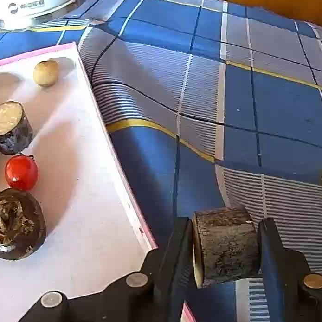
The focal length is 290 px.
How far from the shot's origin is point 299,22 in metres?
0.443

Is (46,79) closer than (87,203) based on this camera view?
No

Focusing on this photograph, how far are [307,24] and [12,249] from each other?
559 millimetres

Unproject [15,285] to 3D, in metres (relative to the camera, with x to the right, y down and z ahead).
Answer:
(-0.100, 0.080, 0.158)

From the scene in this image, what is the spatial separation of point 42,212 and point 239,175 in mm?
158

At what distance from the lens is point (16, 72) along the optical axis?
261 millimetres

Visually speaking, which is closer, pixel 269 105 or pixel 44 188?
pixel 44 188

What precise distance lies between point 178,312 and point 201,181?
12.4cm

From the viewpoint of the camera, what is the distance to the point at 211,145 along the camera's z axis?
0.247m

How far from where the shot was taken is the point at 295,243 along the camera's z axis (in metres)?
0.193

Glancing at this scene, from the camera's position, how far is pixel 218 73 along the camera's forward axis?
12.32 inches

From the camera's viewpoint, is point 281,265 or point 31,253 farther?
point 31,253

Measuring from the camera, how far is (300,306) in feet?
0.209

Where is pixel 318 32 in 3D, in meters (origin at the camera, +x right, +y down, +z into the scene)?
(0.279, -0.240, 0.428)

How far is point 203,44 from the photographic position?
1.129ft

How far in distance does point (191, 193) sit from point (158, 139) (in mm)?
50

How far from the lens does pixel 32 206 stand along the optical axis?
0.169 meters
